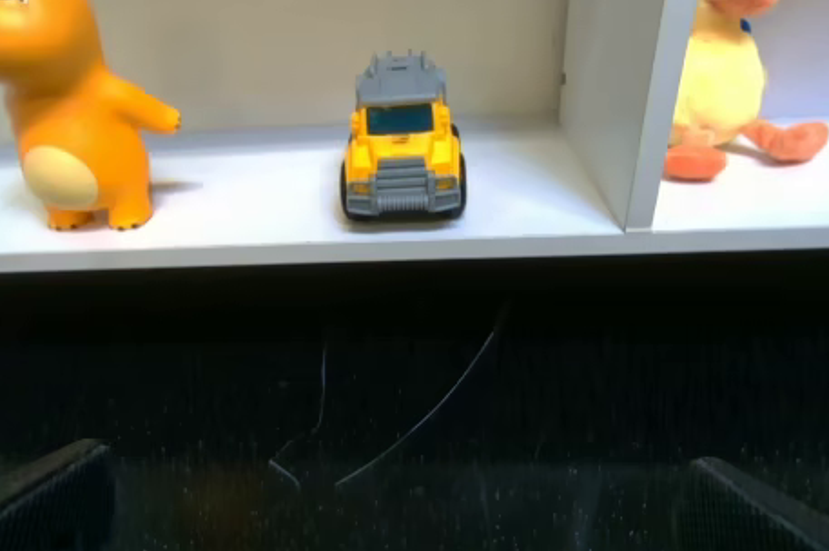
camera depth of the toy truck (cm) = 27.9
breadth of the toy truck (cm) = 5.2
